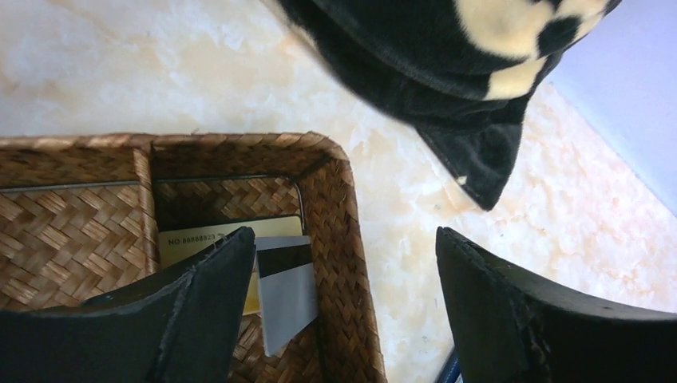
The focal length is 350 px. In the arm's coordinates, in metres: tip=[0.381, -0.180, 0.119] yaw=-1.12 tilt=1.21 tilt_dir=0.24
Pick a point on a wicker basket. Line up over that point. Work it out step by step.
Wicker basket: at (97, 189)
Spot straight below the gripper: (290, 251)
Gap right in the picture ≈ -0.105 m
Gap up in the picture ≈ 0.031 m
Picture right, in the arm's axes = (cos(yaw), sin(yaw)) = (cos(-1.12), sin(-1.12)) = (0.436, -0.900)
Picture up, in the arm's axes = (-sin(yaw), cos(yaw)) = (0.900, 0.436)
Move = gap right × picture right + gap up × picture up = -0.105 × (0.436, -0.900) + 0.031 × (0.900, 0.436) = (-0.018, 0.108) m
Target = tip + move = (0.381, -0.180) + (-0.018, 0.108) = (0.363, -0.072) m
Distance to move = √((-0.018)² + 0.108²) = 0.109 m
Lined up already (within 0.02 m)? 0.109 ≥ 0.02, so no
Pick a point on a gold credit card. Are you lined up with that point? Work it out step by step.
Gold credit card: at (180, 242)
Spot straight below the gripper: (290, 251)
Gap right in the picture ≈ -0.059 m
Gap up in the picture ≈ 0.003 m
Picture right, in the arm's axes = (cos(yaw), sin(yaw)) = (cos(-1.12), sin(-1.12)) = (0.436, -0.900)
Picture up, in the arm's axes = (-sin(yaw), cos(yaw)) = (0.900, 0.436)
Move = gap right × picture right + gap up × picture up = -0.059 × (0.436, -0.900) + 0.003 × (0.900, 0.436) = (-0.023, 0.054) m
Target = tip + move = (0.381, -0.180) + (-0.023, 0.054) = (0.358, -0.126) m
Distance to move = √((-0.023)² + 0.054²) = 0.059 m
Lined up (within 0.02 m)? 0.059 ≥ 0.02, so no
